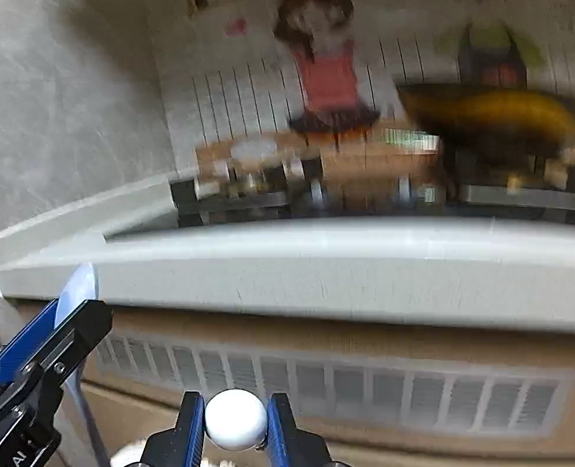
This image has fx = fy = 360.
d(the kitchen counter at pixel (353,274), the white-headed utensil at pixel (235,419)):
172 mm
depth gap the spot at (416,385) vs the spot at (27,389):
186 mm
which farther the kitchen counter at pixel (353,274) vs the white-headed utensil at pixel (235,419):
the kitchen counter
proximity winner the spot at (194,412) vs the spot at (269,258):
the spot at (194,412)
